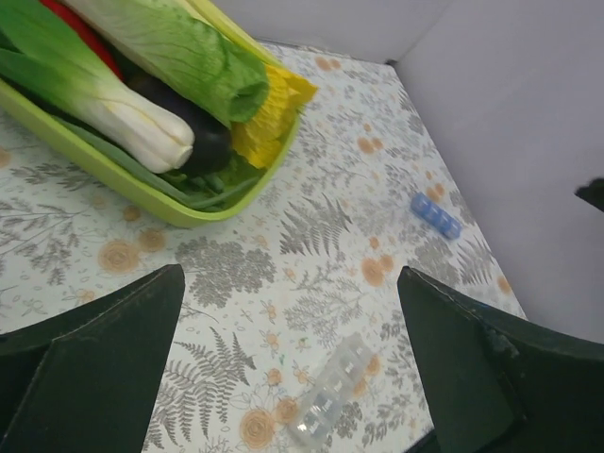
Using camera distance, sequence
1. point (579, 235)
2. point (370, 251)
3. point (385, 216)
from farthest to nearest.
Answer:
point (579, 235)
point (385, 216)
point (370, 251)

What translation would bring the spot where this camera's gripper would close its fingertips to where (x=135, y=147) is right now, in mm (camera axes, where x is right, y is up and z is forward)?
(-148, 95, 197)

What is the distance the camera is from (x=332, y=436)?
1.426ft

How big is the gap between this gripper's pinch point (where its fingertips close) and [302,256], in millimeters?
376

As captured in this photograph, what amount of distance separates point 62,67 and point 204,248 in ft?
0.758

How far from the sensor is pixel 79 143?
0.341 m

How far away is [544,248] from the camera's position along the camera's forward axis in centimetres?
75.3

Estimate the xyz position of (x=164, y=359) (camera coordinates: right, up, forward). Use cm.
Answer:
(-4.6, -4.6, 13.1)

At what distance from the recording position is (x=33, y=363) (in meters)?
0.064

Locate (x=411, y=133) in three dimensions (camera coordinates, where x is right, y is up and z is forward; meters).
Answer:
(0.264, 0.216, 0.829)

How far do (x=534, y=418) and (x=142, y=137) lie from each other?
0.351 m

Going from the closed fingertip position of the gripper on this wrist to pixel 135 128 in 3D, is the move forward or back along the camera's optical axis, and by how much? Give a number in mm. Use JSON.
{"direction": "forward", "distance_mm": 189}

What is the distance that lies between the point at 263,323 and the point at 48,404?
391 mm

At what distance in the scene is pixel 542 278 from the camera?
76.3 cm

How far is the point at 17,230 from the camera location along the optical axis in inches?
14.08

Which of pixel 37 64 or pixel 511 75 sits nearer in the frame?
pixel 37 64

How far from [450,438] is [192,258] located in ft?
1.235

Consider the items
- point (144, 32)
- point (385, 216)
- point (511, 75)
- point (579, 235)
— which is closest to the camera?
point (144, 32)

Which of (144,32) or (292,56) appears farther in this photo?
(292,56)

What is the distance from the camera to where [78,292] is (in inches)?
14.27

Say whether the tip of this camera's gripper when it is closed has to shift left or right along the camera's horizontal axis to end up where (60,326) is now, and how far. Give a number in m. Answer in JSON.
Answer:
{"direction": "left", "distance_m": 0.052}

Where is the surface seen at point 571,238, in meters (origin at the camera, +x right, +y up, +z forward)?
(0.541, -0.016, 0.715)

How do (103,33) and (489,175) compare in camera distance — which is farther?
(489,175)

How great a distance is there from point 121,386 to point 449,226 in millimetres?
710

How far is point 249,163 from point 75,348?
1.365 ft

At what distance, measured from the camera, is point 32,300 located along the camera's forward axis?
34.0 centimetres

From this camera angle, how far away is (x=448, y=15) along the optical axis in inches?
32.74
